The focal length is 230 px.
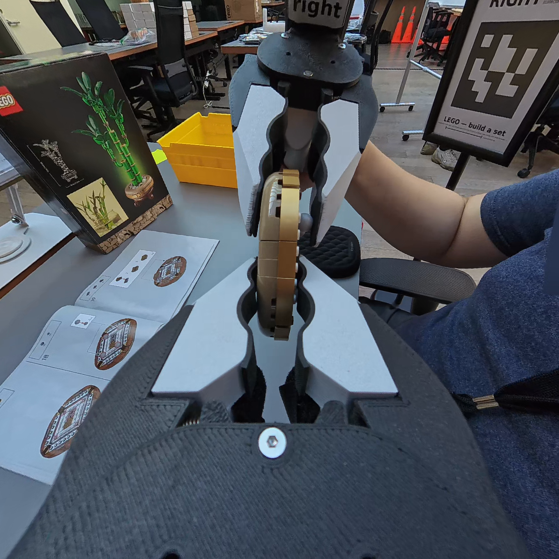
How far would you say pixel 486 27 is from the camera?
50.4 centimetres

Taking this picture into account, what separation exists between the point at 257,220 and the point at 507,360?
0.712 feet

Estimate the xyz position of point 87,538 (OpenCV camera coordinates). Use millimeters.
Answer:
(-32, 43, 39)

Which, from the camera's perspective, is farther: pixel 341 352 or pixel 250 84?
pixel 250 84

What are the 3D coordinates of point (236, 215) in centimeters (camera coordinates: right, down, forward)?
(-9.7, -14.4, 52.8)

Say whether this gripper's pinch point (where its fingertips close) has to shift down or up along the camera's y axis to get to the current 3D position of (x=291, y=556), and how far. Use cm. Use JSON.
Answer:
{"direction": "down", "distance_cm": 5.8}

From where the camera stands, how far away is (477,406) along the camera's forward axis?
17.6 cm

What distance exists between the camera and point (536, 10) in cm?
43.8

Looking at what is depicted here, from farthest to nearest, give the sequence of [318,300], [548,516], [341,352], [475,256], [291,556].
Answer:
[475,256]
[548,516]
[318,300]
[341,352]
[291,556]

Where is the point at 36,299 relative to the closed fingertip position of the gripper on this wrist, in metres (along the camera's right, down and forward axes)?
(-0.404, 0.048, 0.237)

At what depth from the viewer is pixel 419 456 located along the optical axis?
5.1 centimetres

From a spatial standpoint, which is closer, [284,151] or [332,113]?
[332,113]

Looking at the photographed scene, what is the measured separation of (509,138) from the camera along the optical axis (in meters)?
0.546

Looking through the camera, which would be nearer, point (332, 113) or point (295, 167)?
point (332, 113)

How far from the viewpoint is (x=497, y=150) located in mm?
574

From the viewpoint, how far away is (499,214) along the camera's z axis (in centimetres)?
28.4

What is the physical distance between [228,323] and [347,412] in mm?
48

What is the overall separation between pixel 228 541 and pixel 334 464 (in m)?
0.022

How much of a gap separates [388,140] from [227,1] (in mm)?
4612

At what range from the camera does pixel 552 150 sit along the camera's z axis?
6.332 feet

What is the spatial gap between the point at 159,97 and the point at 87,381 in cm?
272.1

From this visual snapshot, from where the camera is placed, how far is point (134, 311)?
0.370m

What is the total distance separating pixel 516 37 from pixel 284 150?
26.48 inches

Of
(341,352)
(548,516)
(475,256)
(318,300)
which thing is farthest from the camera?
(475,256)

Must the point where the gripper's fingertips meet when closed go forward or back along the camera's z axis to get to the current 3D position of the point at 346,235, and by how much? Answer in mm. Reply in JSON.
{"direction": "forward", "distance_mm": 298}

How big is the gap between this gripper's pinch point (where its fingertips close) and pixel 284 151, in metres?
0.099

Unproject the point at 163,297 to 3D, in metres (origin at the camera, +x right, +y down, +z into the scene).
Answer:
(-0.192, 0.030, 0.387)
